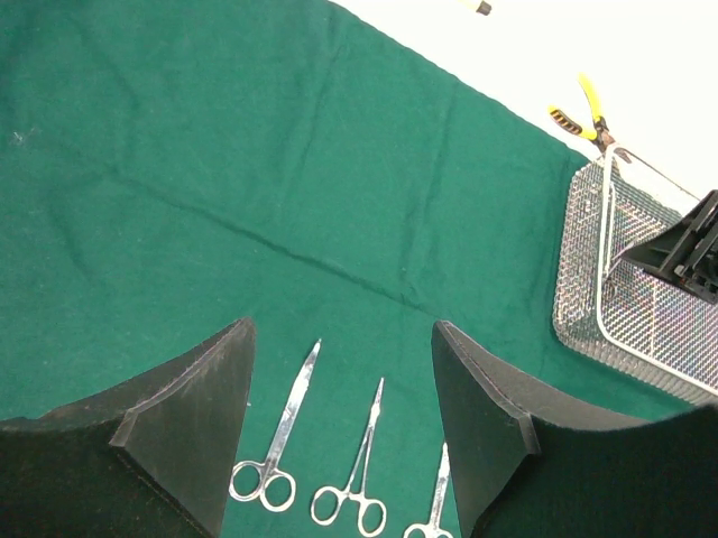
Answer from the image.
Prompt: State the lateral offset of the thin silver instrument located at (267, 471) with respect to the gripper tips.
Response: left 2.7 in

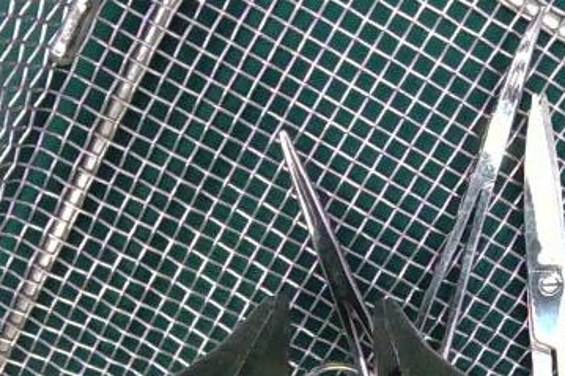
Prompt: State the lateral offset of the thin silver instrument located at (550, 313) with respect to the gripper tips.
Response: right 2.2 in

